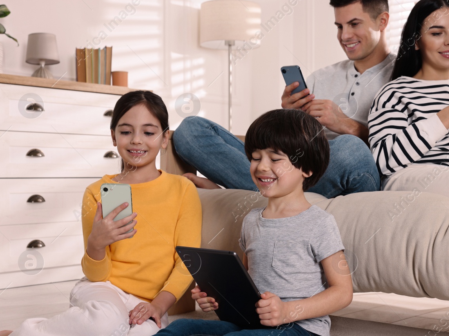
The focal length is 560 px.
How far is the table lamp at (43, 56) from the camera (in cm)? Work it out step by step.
Opposite edges: (42, 32), (42, 77)
Real size: about 21.1 cm
Apparent size = 77 - 32 = 45 px
Distance = focal length * real size / apparent size = 560 * 21.1 / 45 = 262.6 cm
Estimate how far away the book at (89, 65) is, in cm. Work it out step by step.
Opposite edges: (88, 48), (89, 82)
Real size: about 16.8 cm
Apparent size = sqrt((89 - 88)^2 + (82 - 48)^2) = 34 px
Distance = focal length * real size / apparent size = 560 * 16.8 / 34 = 276.7 cm
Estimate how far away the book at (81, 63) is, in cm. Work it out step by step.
Opposite edges: (80, 48), (81, 82)
Real size: about 16.7 cm
Apparent size = sqrt((81 - 80)^2 + (82 - 48)^2) = 34 px
Distance = focal length * real size / apparent size = 560 * 16.7 / 34 = 275.1 cm
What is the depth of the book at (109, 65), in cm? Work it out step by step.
Opposite edges: (108, 46), (108, 84)
Real size: about 18.8 cm
Apparent size = 84 - 46 = 38 px
Distance = focal length * real size / apparent size = 560 * 18.8 / 38 = 277.1 cm
